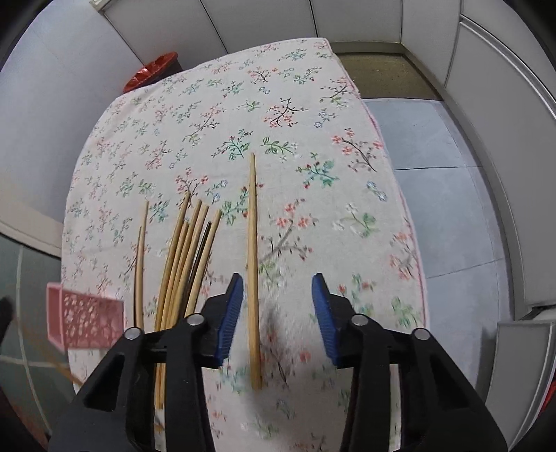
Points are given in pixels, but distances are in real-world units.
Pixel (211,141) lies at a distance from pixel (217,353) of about 10 inches.
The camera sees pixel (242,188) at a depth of 9 inches.
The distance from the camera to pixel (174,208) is 9 inches.
